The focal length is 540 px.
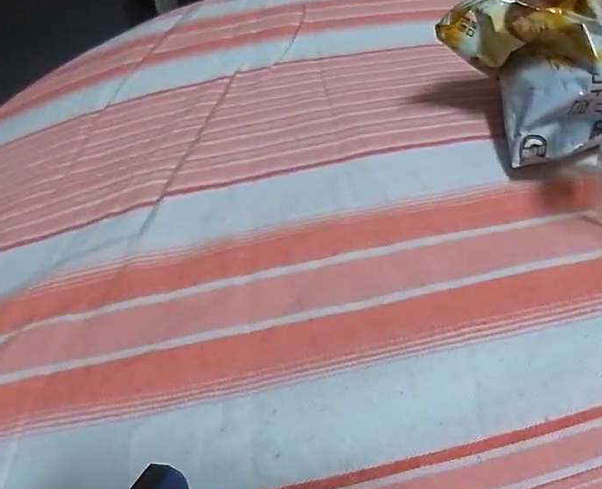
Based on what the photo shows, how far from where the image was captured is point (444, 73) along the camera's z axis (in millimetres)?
215

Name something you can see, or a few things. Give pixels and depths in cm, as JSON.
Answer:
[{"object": "round table", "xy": [264, 303], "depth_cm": 14.1}, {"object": "striped tablecloth", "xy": [334, 285], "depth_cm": 14.2}, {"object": "crumpled yellow-and-silver snack wrapper", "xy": [543, 68], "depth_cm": 16.3}]

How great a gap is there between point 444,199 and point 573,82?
0.197 ft

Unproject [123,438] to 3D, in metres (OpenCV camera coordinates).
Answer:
(-0.045, 0.045, 0.120)

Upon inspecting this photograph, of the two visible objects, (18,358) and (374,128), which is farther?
(374,128)

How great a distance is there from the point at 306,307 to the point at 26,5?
69.1 cm

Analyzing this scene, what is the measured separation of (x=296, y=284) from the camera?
144 mm

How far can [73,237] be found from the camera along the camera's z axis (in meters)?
0.18

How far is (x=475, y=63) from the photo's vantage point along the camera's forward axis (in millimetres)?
181

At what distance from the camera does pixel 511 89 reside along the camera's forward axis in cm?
17.2

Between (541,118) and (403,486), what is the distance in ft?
0.40

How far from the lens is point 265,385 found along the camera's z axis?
0.12 metres

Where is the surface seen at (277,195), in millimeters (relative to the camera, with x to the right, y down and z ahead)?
(-8, -16, 172)

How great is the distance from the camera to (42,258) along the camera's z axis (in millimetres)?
172

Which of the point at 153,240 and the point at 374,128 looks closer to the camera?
the point at 153,240

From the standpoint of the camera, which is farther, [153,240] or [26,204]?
[26,204]

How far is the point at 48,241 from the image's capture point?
17.9cm

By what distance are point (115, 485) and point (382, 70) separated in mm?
187
